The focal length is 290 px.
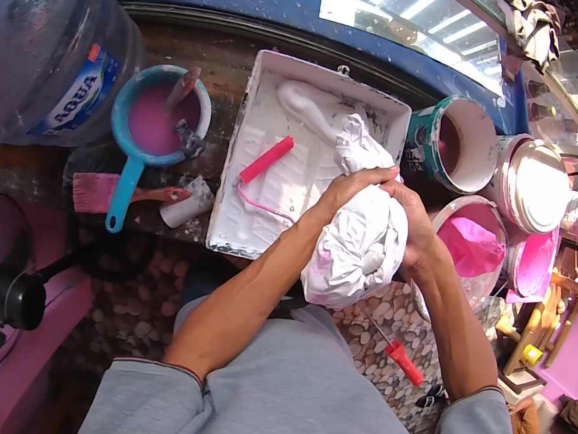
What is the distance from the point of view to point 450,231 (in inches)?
18.88

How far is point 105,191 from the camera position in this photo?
403mm

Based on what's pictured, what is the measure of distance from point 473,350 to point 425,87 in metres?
0.47

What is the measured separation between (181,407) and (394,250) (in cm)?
25.5

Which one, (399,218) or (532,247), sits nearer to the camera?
(399,218)

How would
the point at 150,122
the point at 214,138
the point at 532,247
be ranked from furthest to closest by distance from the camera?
the point at 532,247, the point at 214,138, the point at 150,122

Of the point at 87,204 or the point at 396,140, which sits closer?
the point at 87,204

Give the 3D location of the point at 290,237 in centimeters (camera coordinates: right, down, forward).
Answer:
(0.2, 2.2, 31.5)

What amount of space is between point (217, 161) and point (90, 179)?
0.734 ft

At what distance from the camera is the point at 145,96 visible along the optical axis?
1.218ft

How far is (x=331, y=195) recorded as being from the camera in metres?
0.32

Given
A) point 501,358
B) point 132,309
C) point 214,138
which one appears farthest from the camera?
point 501,358

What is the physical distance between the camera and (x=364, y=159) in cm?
33.2

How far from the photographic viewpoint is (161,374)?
21.9cm

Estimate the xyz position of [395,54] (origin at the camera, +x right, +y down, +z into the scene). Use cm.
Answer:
(20.2, -30.5, 45.7)

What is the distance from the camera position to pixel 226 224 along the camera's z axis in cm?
48.2

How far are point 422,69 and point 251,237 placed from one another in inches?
18.17

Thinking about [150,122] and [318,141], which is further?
[318,141]

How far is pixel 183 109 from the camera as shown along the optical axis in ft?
1.28

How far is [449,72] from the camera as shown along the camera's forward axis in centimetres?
49.7

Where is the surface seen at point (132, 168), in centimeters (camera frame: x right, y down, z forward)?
(-21.7, -6.9, 35.7)

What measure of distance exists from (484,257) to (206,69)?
58.2cm

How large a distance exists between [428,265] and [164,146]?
1.312ft
